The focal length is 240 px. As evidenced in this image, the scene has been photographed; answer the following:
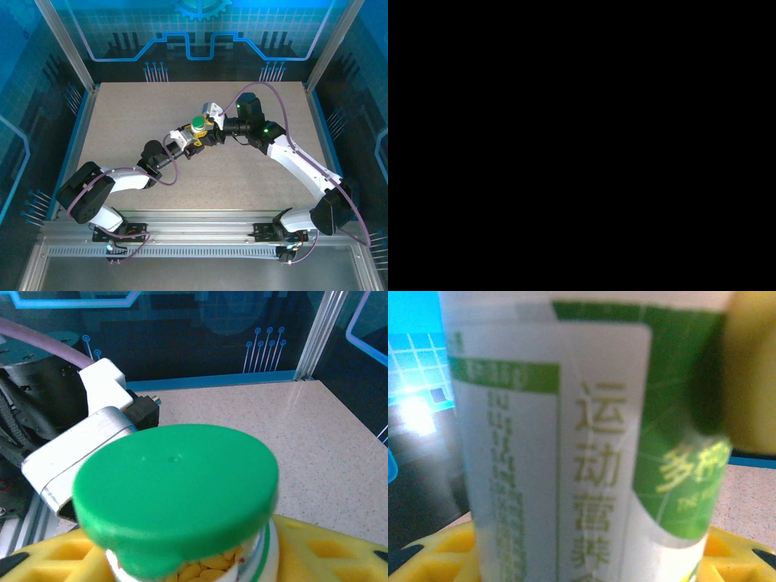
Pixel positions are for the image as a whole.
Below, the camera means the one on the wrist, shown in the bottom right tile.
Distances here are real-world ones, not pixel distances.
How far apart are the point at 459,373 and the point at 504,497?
0.03 metres

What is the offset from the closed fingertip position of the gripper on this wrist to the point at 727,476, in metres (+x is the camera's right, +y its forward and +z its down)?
(0.320, 0.424, 0.056)

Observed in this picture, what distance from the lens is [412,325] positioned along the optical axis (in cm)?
45.5

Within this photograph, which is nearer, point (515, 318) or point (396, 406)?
point (515, 318)

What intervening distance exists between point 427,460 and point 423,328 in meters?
0.27

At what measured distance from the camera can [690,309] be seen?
0.120 feet

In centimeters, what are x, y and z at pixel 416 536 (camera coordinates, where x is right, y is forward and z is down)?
(-33.8, 47.6, 20.5)

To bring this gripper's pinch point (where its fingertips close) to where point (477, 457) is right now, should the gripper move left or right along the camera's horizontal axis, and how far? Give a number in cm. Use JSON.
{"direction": "left", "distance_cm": 2.3}

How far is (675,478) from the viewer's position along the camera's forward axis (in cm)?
4.5

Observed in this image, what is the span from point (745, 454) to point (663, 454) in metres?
0.69

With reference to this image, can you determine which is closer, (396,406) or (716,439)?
(716,439)

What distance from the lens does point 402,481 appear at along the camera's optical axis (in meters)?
0.46

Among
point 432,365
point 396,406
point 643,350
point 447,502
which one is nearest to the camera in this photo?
point 643,350

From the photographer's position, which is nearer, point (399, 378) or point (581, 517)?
point (581, 517)

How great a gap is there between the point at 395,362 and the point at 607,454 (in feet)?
1.80

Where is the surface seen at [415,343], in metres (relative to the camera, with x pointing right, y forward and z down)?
(-0.330, 0.462, -0.183)

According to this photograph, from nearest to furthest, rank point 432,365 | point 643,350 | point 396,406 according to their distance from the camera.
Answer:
point 643,350 → point 396,406 → point 432,365

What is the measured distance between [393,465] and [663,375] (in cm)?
55.3

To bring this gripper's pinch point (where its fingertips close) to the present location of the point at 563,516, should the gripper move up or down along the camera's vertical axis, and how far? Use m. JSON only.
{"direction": "up", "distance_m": 0.019}

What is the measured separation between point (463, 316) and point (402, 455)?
1.736 ft

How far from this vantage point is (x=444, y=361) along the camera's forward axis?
1.660 feet

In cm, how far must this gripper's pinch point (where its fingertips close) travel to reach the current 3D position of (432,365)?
53.6

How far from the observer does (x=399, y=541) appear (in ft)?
1.49

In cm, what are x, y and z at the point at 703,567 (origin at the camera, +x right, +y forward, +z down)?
(2.8, 5.4, 3.1)

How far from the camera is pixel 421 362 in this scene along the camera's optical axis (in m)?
0.47

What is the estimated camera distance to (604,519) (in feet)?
0.15

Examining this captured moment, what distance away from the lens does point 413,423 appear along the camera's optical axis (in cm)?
46.7
